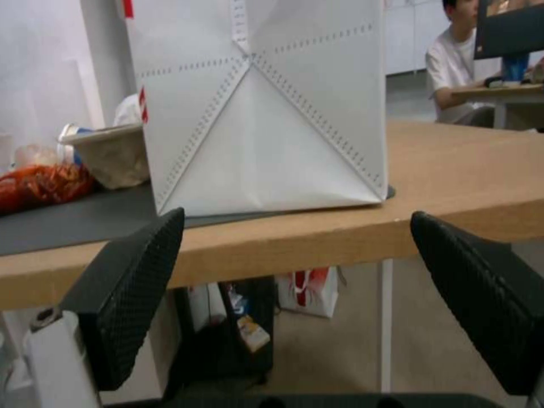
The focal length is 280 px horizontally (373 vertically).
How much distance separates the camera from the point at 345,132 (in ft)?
0.65

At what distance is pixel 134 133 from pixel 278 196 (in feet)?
0.86

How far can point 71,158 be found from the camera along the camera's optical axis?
0.53 meters

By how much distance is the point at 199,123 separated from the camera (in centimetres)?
22.5

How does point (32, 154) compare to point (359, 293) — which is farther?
point (359, 293)

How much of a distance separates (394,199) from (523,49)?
125.5 centimetres

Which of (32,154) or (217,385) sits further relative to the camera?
(217,385)

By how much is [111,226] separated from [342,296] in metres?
1.44

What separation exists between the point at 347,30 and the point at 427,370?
117.5cm

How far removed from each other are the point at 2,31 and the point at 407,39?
8.633 feet

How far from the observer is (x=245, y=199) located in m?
0.23

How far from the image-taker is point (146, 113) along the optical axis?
230mm

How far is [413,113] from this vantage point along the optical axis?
2.82m

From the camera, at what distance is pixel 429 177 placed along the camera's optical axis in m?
0.25

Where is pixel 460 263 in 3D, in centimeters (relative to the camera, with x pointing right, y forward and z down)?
(6.2, 9.1, 1.4)

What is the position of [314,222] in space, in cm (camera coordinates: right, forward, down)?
(2.9, 19.5, 0.9)

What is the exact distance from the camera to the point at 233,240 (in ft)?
0.61

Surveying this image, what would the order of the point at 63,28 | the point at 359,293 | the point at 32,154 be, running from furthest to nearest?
the point at 359,293 → the point at 63,28 → the point at 32,154

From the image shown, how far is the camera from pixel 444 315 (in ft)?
4.28

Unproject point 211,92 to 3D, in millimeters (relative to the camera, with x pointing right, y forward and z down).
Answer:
(-50, 219, -68)

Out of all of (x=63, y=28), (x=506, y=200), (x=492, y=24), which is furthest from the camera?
(x=492, y=24)

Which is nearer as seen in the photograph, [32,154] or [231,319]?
[32,154]

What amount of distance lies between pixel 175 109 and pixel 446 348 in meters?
1.31
